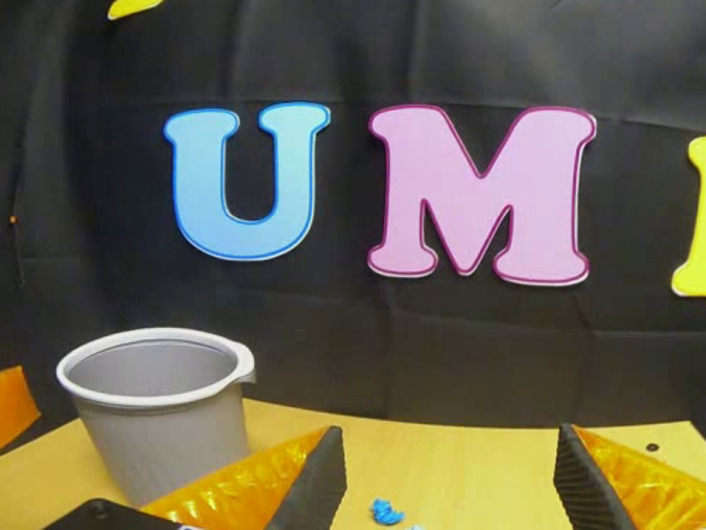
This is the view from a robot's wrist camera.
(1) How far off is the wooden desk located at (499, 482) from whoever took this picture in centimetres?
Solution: 55.2 centimeters
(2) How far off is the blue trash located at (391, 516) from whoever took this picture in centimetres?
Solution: 48.2 centimeters
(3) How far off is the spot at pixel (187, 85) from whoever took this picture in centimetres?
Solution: 70.4 centimeters
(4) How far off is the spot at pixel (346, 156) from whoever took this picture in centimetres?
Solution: 66.2 centimeters
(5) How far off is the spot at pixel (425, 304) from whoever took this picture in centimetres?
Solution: 67.3 centimeters
